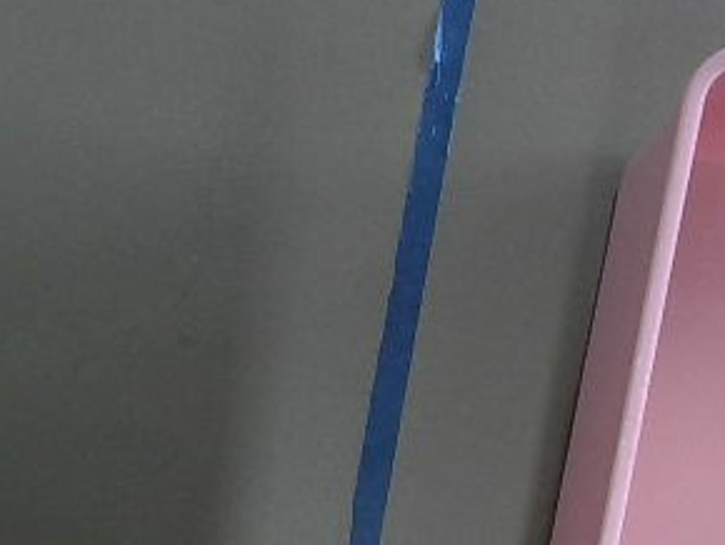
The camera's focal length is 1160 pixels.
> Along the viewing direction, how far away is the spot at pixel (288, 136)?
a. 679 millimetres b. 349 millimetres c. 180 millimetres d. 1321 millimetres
b. 349 millimetres
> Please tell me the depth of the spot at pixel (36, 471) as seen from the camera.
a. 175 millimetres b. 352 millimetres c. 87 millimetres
b. 352 millimetres
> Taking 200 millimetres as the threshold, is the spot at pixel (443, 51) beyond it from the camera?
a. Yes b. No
a. Yes
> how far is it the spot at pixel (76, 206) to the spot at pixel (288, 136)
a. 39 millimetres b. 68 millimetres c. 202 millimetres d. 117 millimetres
b. 68 millimetres
